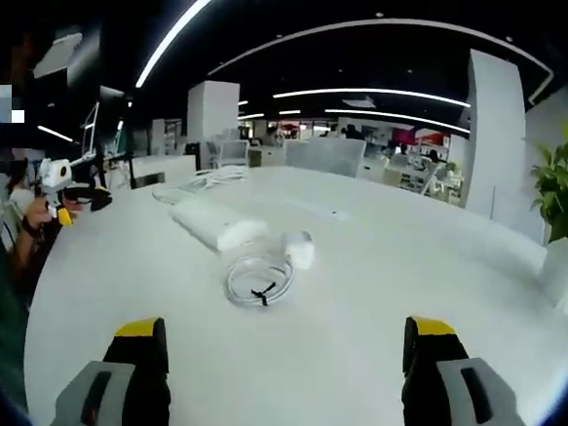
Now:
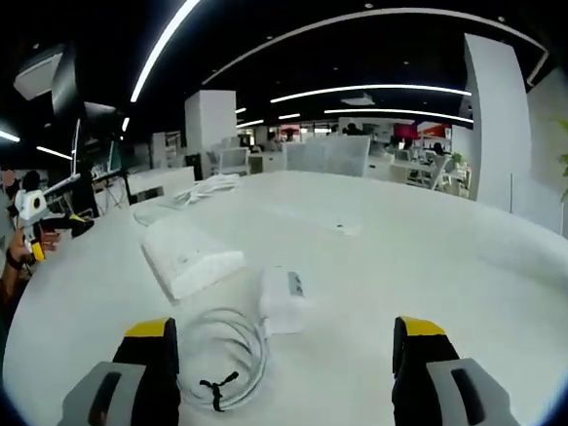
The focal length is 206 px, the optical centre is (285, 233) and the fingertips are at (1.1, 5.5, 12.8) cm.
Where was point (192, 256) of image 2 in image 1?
[230, 221]
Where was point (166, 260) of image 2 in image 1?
[207, 225]
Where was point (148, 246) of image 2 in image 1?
[182, 217]
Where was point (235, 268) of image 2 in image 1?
[261, 234]
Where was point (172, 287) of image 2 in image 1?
[217, 241]
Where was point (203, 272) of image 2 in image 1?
[239, 233]
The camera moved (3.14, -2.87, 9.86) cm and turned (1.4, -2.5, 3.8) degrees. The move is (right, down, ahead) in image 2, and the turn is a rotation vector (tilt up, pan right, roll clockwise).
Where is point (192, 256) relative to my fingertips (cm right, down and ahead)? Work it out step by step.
Same point in image 1: (230, 221)
Lens distortion: too large to triangulate
Estimated depth ~ 20.4 cm
Right of the camera ~ -10.0 cm
Down from the camera ~ 2.5 cm
From the fingertips = (right, down, depth) - fingertips = (-10.0, 2.5, 20.4) - (1.1, 5.5, 12.8) = (-11.1, -3.0, 7.6) cm
Between the fingers? no
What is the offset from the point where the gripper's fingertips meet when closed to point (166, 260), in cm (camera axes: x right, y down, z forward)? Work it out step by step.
Same point in image 1: (207, 225)
Lens distortion: too large to triangulate
Estimated depth ~ 20.6 cm
Right of the camera ~ -13.6 cm
Down from the camera ~ 3.1 cm
From the fingertips = (right, down, depth) - fingertips = (-13.6, 3.1, 20.6) - (1.1, 5.5, 12.8) = (-14.7, -2.4, 7.8) cm
Between the fingers? no
